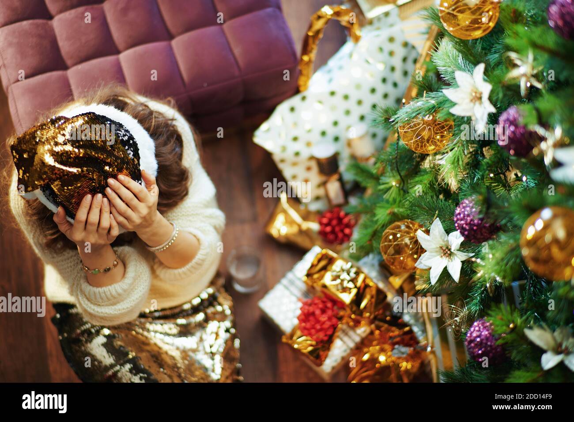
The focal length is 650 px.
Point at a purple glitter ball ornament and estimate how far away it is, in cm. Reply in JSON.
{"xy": [515, 133], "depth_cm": 85.8}
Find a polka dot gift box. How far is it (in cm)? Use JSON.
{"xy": [340, 103], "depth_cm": 148.0}
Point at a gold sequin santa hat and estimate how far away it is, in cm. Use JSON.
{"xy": [80, 154], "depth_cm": 97.6}
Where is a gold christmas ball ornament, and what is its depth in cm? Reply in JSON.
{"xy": [402, 246], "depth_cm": 112.8}
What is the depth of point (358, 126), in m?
1.47
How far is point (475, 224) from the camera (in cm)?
92.4
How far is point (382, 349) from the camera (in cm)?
140.9
